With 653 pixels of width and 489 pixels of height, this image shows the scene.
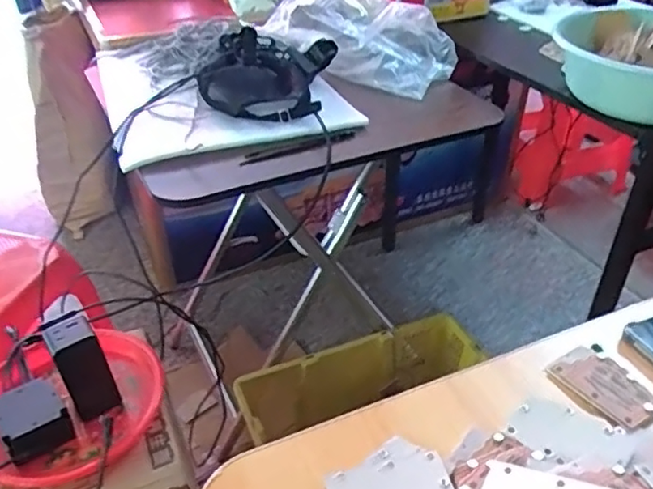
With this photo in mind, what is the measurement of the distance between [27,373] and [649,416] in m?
0.765

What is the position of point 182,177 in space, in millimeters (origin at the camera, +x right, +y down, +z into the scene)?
(-202, -94, 844)

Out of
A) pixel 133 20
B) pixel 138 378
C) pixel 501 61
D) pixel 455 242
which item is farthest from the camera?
pixel 455 242

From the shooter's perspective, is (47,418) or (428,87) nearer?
(47,418)

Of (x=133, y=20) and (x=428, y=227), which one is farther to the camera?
(x=428, y=227)

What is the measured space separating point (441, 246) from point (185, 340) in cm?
80.9

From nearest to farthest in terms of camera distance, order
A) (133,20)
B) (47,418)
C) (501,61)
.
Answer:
(47,418)
(501,61)
(133,20)

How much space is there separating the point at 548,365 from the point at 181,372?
110.9 cm

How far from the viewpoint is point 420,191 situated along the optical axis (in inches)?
72.11

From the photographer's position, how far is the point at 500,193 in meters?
1.964

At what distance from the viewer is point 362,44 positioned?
3.630ft

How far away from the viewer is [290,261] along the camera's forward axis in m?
1.783

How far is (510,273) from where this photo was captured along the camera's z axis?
176.0 centimetres

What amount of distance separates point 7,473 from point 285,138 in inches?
22.38

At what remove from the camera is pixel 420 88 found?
1.053 metres

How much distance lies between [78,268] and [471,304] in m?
1.020

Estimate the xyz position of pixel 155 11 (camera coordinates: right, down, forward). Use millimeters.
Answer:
(-462, -628, 1619)

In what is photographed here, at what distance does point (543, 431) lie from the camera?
1.542ft

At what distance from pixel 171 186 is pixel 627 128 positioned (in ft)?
2.252

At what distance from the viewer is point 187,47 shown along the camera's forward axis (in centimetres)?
115.9

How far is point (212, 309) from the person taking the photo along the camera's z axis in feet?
5.210

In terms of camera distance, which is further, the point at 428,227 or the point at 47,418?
the point at 428,227

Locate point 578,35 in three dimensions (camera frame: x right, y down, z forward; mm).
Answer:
(387, -321, 921)
